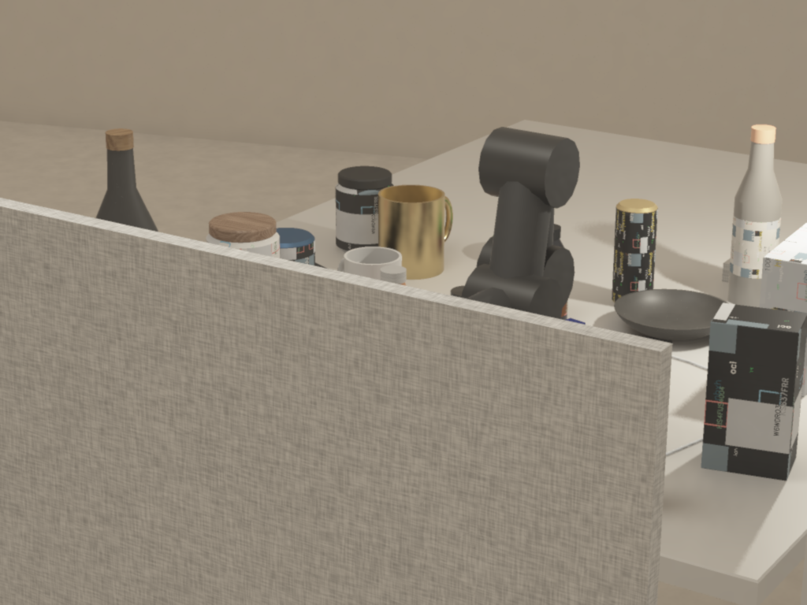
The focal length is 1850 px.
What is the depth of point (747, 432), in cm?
188.5
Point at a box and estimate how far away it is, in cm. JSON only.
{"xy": [753, 391], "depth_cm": 186.9}
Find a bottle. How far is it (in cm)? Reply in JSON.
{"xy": [754, 220], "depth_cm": 234.1}
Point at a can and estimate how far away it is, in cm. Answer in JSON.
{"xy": [634, 246], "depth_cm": 234.2}
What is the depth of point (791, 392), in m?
1.855
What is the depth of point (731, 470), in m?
1.905
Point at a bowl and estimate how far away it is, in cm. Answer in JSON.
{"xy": [669, 313], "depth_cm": 234.0}
